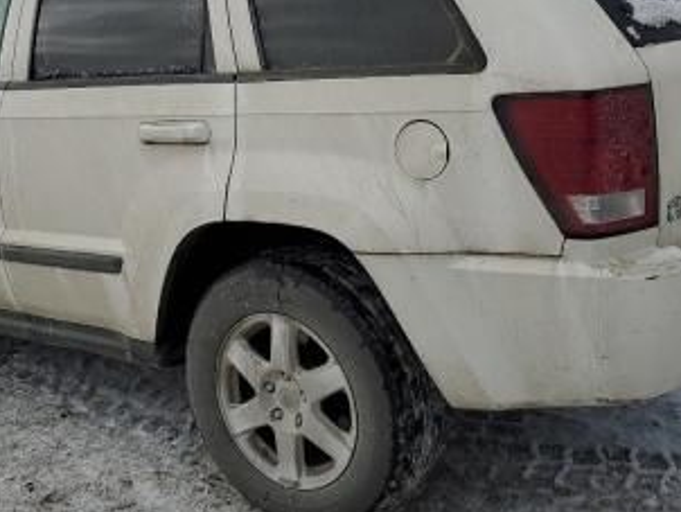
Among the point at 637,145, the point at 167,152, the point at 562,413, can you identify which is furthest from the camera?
the point at 562,413

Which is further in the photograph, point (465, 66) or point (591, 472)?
point (591, 472)

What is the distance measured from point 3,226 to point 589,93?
2.12 m

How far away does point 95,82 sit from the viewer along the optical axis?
11.4 feet

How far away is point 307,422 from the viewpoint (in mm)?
3188

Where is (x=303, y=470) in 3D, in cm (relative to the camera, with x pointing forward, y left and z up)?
(325, 11, -61)

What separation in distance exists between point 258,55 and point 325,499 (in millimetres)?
1275

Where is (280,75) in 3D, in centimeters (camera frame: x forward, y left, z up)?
(307, 17, 50)

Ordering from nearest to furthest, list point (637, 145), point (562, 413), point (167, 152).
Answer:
point (637, 145) → point (167, 152) → point (562, 413)

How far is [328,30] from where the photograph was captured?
3027 mm

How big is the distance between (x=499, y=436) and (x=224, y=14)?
1703 millimetres

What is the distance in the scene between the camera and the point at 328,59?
3.01 m

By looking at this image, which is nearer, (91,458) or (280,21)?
(280,21)

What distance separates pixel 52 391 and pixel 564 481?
203 centimetres

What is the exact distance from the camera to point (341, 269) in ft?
10.2

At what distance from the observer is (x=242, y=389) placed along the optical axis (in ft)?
11.1

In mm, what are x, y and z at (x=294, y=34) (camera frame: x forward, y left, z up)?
(3083, 130, 622)

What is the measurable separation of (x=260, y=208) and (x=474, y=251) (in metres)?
0.63

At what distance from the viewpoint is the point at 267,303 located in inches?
124

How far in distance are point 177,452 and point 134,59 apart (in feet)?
4.44

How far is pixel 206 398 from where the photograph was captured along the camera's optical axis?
339cm

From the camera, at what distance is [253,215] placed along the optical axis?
309cm

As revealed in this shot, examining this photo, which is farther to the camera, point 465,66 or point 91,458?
point 91,458
